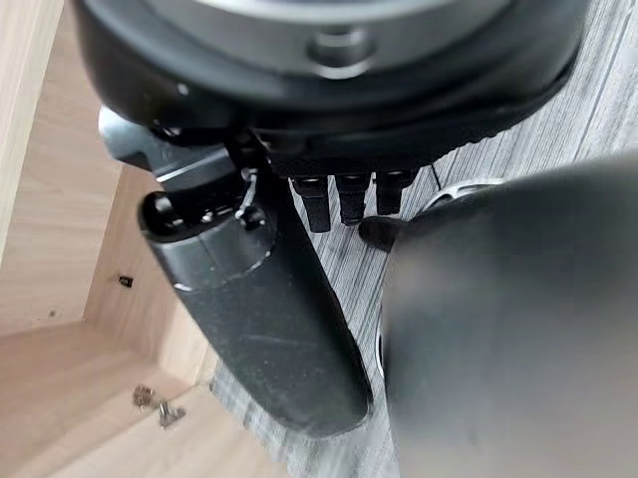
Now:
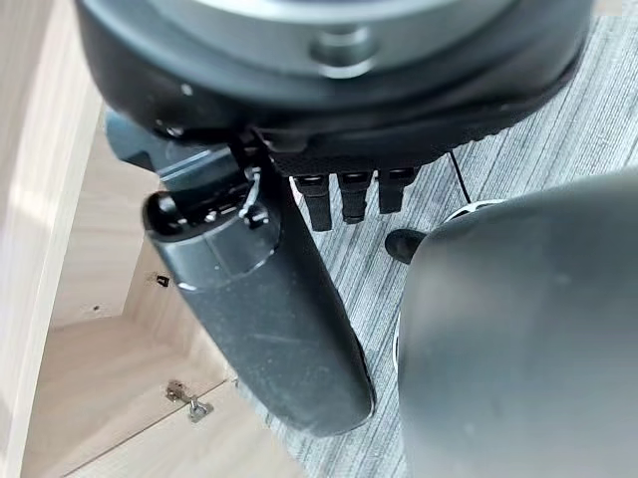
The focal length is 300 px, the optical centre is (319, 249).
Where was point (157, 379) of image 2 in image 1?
[122, 386]
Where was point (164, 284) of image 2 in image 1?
[128, 285]
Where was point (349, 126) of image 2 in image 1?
on the gripper
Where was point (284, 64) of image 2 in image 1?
moved
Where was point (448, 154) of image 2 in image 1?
hidden
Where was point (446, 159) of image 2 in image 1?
hidden
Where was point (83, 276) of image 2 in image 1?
[37, 278]
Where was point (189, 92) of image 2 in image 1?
on the gripper
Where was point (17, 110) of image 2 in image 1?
out of view
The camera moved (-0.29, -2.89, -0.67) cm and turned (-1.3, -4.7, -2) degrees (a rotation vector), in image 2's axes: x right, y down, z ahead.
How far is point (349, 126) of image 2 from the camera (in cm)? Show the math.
In image 1: it moves with the camera, so can't triangulate
Depth ≈ 5.4 cm
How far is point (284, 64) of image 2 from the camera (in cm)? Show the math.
In image 1: it moved, so can't triangulate
Depth ≈ 4.5 cm
